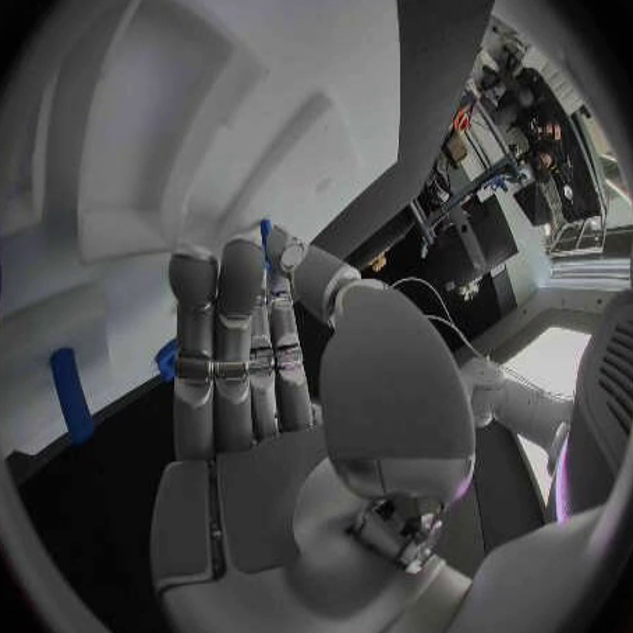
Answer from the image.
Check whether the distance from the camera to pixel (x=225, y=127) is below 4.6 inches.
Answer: yes
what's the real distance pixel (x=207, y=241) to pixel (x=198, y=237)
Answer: approximately 0.4 inches
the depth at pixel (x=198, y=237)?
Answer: approximately 3.9 inches
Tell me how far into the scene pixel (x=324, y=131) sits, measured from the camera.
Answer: approximately 3.5 inches
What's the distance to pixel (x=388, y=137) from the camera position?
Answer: approximately 5.2 inches
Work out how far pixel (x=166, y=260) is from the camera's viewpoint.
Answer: approximately 3.6 inches
